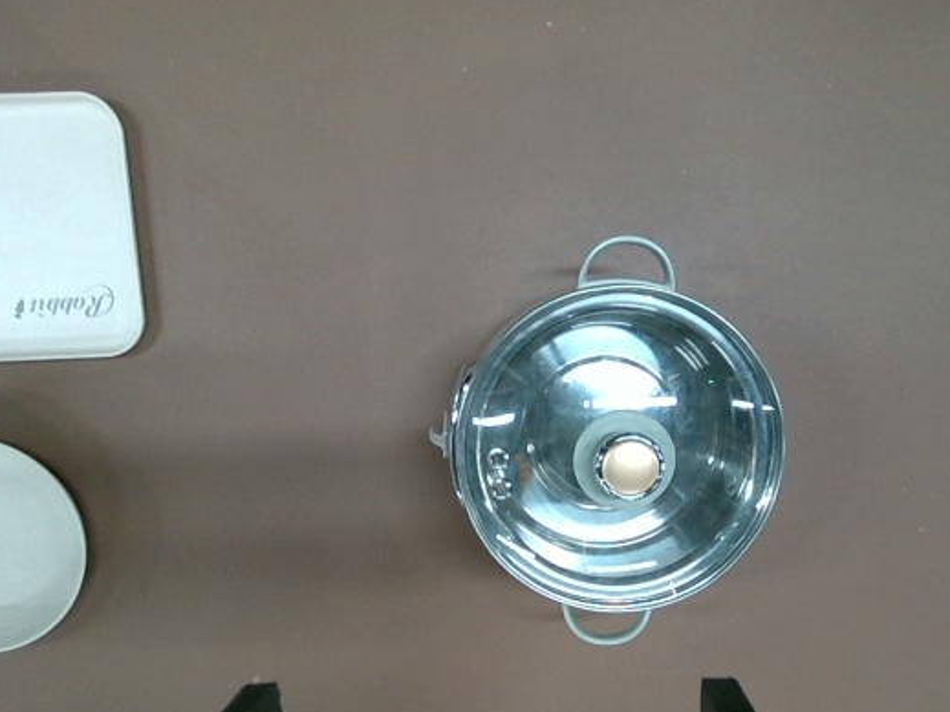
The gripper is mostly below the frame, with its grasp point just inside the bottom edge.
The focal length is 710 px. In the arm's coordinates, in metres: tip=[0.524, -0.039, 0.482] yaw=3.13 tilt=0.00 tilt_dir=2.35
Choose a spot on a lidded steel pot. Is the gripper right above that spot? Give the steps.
Lidded steel pot: pixel (621, 465)
Spot straight below the gripper: (519, 444)
Error right in the picture ≈ 0.070 m
Error up in the picture ≈ 0.001 m
Picture right, in the arm's axes = (cos(yaw), sin(yaw)) = (cos(3.13), sin(3.13)) = (-1.000, 0.012)
Picture up, in the arm's axes = (-sin(yaw), cos(yaw)) = (-0.012, -1.000)
Move = error right × picture right + error up × picture up = 0.070 × (-1.000, 0.012) + 0.001 × (-0.012, -1.000) = (-0.070, 0.000) m
New position = tip + move = (0.524, -0.039) + (-0.070, 0.000) = (0.454, -0.039) m
Length of the move = √((-0.070)² + 0.000²) = 0.070 m
Lined up (within 0.02 m)? 0.070 ≥ 0.02, so no
